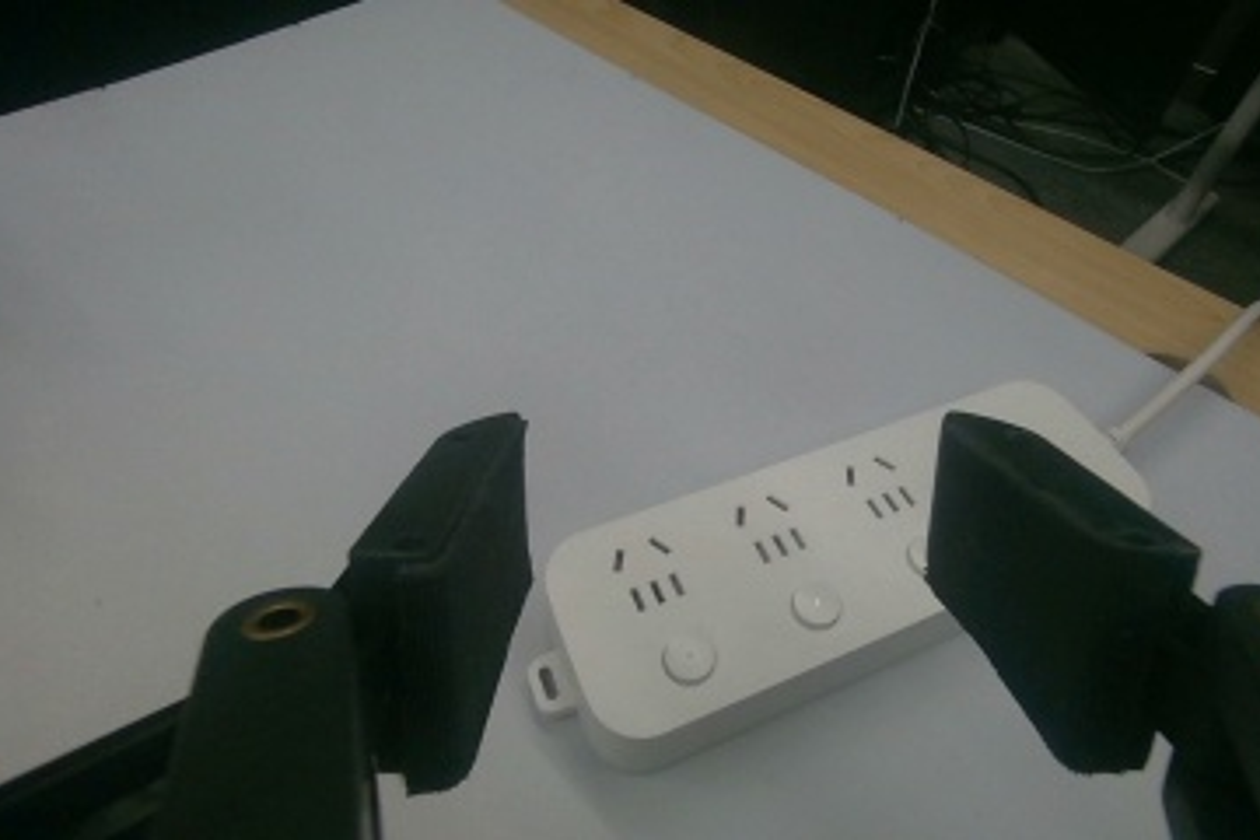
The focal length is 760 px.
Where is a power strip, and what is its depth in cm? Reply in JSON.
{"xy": [743, 596], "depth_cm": 22.7}
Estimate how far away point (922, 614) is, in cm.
22.6
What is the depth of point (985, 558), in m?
0.089
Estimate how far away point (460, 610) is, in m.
0.072
